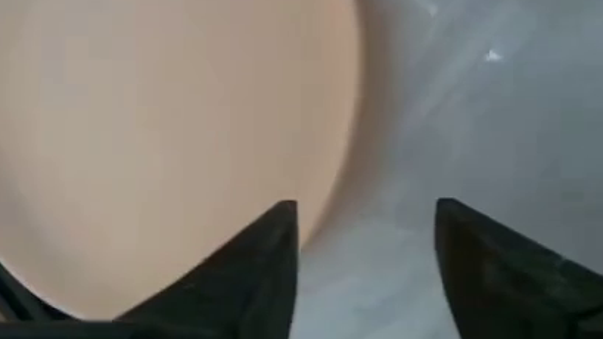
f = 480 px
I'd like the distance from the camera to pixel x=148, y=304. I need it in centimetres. 6.4
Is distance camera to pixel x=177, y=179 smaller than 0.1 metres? Nope.
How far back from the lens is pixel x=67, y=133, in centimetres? 22.0
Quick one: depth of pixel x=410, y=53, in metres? 0.153
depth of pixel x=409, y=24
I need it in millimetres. 151
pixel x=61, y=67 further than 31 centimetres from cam Nope.
